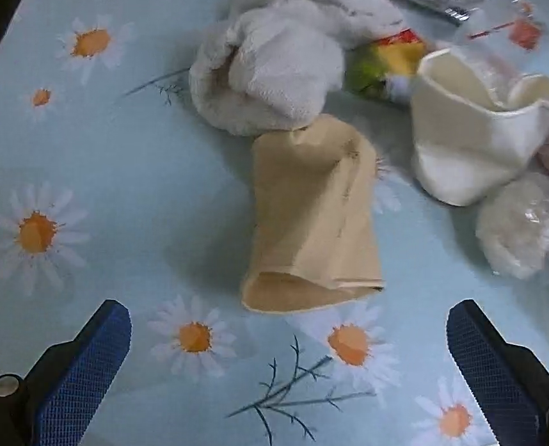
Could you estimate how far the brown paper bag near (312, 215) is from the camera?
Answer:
I'd estimate 0.142 metres.
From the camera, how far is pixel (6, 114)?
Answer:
About 0.204 metres.
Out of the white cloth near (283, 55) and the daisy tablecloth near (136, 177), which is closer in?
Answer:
Looks like the white cloth.
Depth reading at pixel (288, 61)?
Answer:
Close to 0.167 metres.
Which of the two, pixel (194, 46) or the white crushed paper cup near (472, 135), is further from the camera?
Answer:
Pixel (194, 46) is further away.
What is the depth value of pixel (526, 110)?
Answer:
Its depth is about 0.143 metres.
